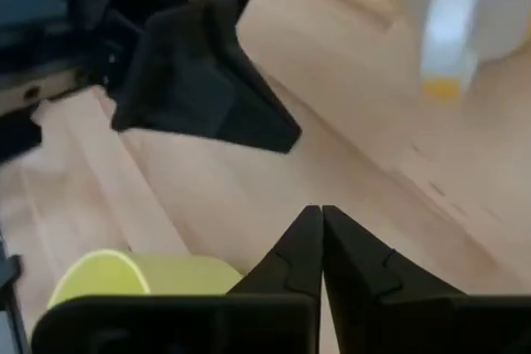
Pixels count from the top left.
Taking the top-left corner as the origin, which would have the maximum y pixel coordinate, the handle or the mug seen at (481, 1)?
Answer:
the handle
Which border of the image, right or left, is farther from the handle?
Answer:
left
If this image loads line by line from the bottom up, which of the mug or the handle appears on screen first?
Answer:
the handle
To set a sponge in the same half of the image as the mug, should the robot put it in the left or right half?
Answer:
right
